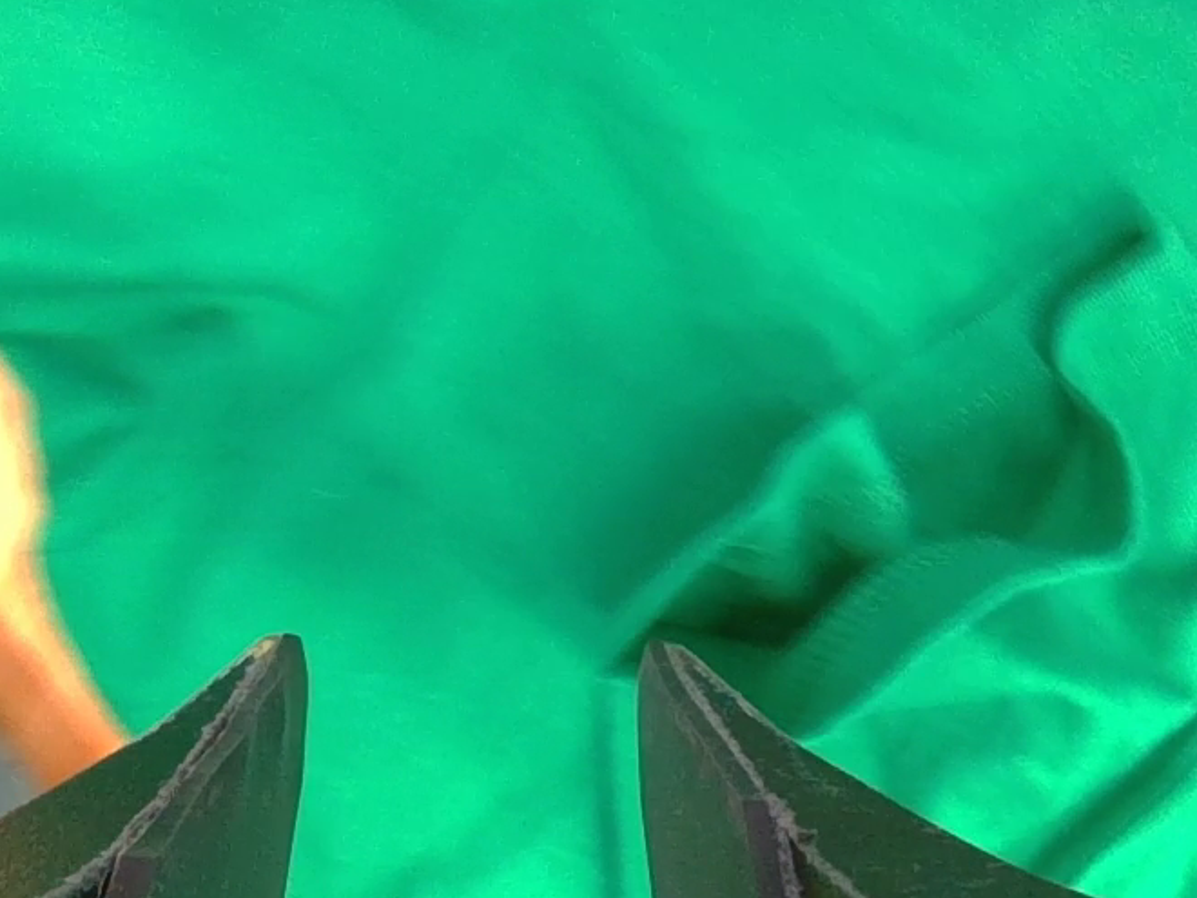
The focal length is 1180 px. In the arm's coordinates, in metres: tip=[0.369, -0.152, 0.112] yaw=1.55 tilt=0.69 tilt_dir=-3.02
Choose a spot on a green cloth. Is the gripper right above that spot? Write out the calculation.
Green cloth: pixel (891, 278)
Going straight down, the gripper lands at: (531, 531)
Error right in the image ≈ 0.068 m
Error up in the image ≈ 0.051 m
Image right, in the arm's axes = (cos(yaw), sin(yaw)) = (cos(1.55), sin(1.55)) = (0.021, 1.000)
Image up, in the arm's axes = (-sin(yaw), cos(yaw)) = (-1.000, 0.021)
Move = error right × image right + error up × image up = 0.068 × (0.021, 1.000) + 0.051 × (-1.000, 0.021) = (-0.050, 0.069) m
Target = tip + move = (0.369, -0.152) + (-0.050, 0.069) = (0.319, -0.083) m
Length of the move = √((-0.050)² + 0.069²) = 0.085 m
Lined up (within 0.02 m)? 0.085 ≥ 0.02, so no
